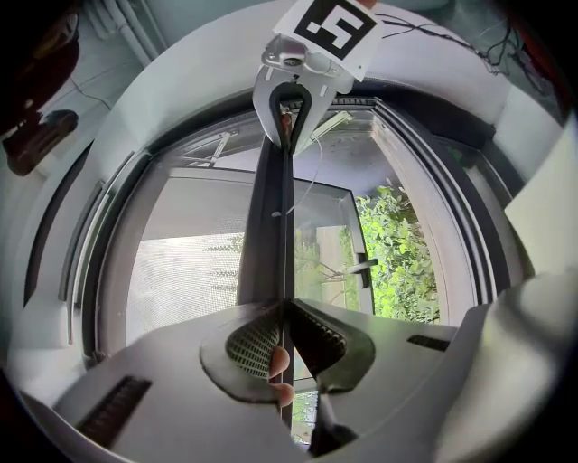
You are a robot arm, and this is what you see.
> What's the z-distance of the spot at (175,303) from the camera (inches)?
about 11.0 in
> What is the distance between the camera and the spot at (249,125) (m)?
about 0.311 m
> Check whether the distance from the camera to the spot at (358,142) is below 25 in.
yes
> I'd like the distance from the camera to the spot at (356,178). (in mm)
about 557 mm
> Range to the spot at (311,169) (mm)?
about 497 mm
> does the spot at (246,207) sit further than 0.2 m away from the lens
yes
